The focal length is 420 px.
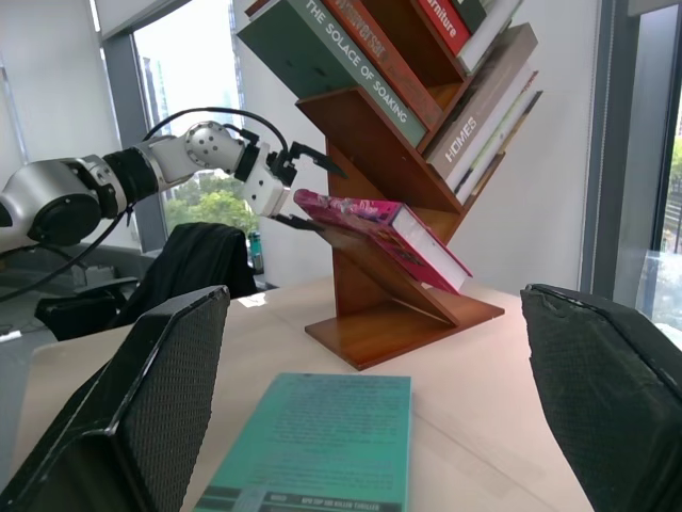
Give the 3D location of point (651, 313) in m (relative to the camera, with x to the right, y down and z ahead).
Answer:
(0.602, 0.110, 0.790)

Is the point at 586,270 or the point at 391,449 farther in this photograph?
the point at 586,270

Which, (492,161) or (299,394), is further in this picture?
(492,161)

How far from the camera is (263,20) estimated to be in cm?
44.0

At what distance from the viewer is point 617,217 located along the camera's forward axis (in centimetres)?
75.1

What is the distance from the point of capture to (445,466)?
359mm

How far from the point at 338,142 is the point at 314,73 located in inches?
5.24

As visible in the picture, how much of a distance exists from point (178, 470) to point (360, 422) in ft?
1.139

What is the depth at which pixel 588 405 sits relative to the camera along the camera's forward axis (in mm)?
72

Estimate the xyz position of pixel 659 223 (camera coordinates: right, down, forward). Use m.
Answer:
(0.623, -0.062, 0.799)

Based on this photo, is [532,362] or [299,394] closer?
[532,362]

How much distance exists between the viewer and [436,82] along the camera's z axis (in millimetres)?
565

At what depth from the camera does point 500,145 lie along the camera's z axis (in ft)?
1.926

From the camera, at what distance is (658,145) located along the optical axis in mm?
771

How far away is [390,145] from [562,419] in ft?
1.540

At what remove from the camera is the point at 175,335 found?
74mm

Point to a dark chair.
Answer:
(204, 267)

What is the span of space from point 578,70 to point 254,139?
0.625 m
